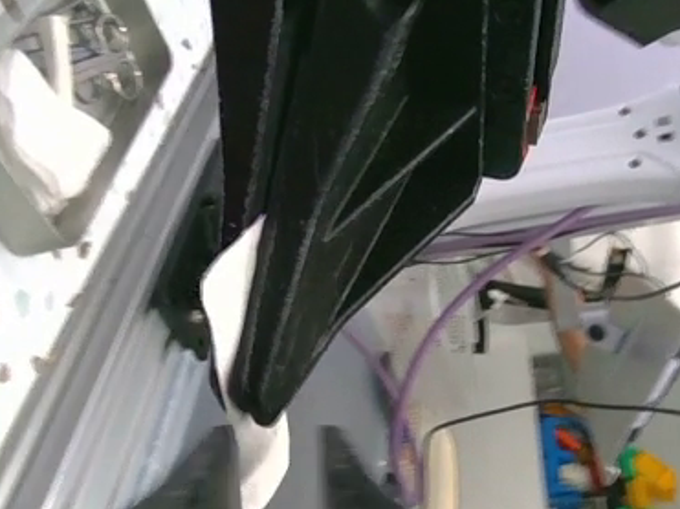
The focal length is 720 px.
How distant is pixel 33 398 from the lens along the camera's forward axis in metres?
0.339

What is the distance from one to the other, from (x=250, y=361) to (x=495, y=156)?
0.257 feet

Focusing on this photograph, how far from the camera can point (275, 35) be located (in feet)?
0.427

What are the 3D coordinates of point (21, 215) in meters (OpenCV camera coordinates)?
(-0.147, -0.018, 0.326)

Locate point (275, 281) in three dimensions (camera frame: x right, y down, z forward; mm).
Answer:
(-12, 5, 130)

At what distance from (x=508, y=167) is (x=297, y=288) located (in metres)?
0.068

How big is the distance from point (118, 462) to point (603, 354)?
28.86 inches

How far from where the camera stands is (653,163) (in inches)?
18.46

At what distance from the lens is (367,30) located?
0.123m

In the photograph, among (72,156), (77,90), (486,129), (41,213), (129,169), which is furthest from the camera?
(129,169)

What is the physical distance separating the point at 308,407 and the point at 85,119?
39.6 centimetres

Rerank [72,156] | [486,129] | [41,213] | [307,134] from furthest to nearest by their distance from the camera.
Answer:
[72,156] → [41,213] → [486,129] → [307,134]

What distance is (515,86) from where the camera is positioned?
0.157 metres

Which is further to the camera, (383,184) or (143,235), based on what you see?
(143,235)

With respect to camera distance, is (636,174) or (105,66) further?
(636,174)

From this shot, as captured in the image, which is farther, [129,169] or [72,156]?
[129,169]

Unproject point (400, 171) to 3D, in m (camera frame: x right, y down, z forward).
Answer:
(0.012, -0.017, 0.148)

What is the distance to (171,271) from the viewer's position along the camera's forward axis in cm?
47.4

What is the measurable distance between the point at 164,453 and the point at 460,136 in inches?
13.31

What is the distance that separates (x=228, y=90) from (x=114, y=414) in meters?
0.308

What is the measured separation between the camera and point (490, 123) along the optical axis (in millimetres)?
165

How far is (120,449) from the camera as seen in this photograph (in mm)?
395

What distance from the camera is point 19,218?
1.072 ft
